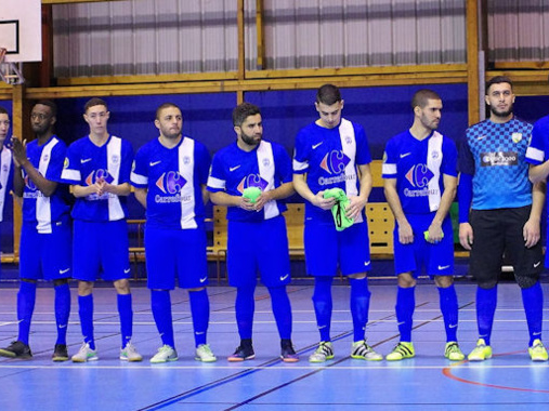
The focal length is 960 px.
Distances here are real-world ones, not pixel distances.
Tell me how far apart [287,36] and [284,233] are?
12.0m

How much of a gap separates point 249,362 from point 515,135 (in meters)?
2.72

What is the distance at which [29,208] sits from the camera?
8.20m

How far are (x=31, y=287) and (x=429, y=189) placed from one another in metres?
3.47

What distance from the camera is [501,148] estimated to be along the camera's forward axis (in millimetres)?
7277

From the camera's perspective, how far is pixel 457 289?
15.6 m

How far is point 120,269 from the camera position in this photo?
7909 millimetres

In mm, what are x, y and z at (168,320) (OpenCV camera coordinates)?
(-863, 938, 7832)

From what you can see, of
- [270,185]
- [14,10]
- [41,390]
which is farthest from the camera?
[14,10]

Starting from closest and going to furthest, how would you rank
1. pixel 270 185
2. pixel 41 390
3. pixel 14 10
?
pixel 41 390 → pixel 270 185 → pixel 14 10

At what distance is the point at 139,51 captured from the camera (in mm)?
19972

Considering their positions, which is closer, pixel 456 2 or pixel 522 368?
pixel 522 368

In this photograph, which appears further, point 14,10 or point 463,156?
point 14,10

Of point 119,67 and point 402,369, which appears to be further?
point 119,67

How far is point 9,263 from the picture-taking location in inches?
778

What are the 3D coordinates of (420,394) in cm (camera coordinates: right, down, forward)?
(91, 118, 597)

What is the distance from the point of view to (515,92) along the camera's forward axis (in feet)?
59.0

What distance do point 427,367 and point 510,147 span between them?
1774mm

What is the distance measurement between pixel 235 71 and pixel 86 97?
3119 mm

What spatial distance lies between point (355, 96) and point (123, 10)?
206 inches

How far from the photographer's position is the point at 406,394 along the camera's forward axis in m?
6.00

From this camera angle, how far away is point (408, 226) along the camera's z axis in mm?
7491

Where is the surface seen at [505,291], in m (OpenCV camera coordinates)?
(3.54, 1.32, 14.72)
